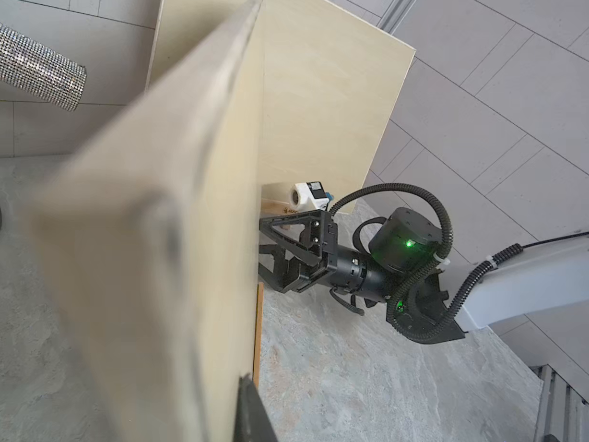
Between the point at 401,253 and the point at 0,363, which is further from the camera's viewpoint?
the point at 401,253

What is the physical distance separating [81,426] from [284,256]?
31.1cm

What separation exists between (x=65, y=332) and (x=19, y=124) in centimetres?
28.8

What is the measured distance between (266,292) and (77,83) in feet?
1.16

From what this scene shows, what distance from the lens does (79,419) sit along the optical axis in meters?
0.26

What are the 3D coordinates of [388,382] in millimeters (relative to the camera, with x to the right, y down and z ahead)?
(125, 216, 516)

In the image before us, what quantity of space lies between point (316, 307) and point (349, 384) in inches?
4.11

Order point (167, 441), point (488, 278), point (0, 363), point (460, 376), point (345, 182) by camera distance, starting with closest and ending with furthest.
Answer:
point (167, 441)
point (0, 363)
point (488, 278)
point (345, 182)
point (460, 376)

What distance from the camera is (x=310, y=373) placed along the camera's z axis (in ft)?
1.45

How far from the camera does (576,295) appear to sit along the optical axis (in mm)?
415

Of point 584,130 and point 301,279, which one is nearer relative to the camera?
point 301,279

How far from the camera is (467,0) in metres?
0.77

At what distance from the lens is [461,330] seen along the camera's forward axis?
0.46 m

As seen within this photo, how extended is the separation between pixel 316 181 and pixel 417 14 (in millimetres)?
549

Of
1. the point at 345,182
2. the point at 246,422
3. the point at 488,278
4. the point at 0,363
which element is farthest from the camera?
the point at 345,182

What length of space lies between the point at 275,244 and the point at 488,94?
0.58m

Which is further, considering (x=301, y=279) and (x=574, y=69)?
(x=574, y=69)

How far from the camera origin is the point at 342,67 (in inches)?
17.98

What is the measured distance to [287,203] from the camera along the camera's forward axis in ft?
1.51

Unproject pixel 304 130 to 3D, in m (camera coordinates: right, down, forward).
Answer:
(0.009, -0.118, 0.464)

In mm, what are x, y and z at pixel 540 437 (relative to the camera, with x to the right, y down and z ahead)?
(374, 320, 634)

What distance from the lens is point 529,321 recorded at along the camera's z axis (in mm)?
815

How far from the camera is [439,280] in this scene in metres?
0.47
